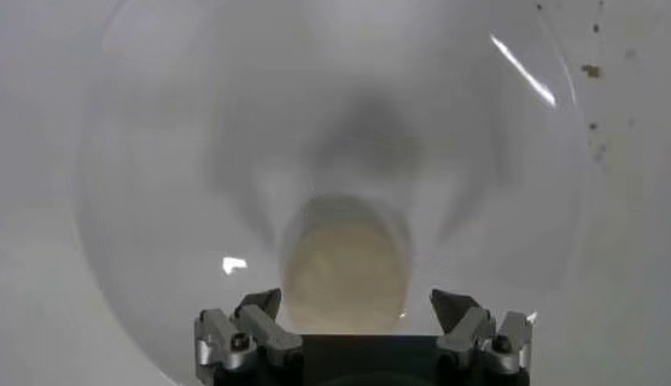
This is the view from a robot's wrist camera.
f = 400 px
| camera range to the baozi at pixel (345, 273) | 11 inches |
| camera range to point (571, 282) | 11 inches |
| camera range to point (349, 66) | 10 inches |
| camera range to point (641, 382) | 11 inches |
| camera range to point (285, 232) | 10 inches |
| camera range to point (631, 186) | 11 inches |
